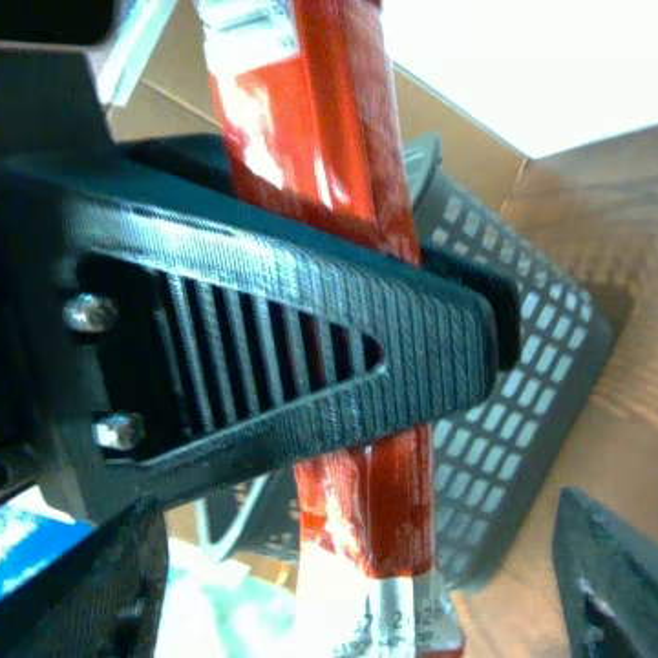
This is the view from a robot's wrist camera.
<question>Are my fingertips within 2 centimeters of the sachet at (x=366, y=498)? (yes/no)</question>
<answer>yes</answer>
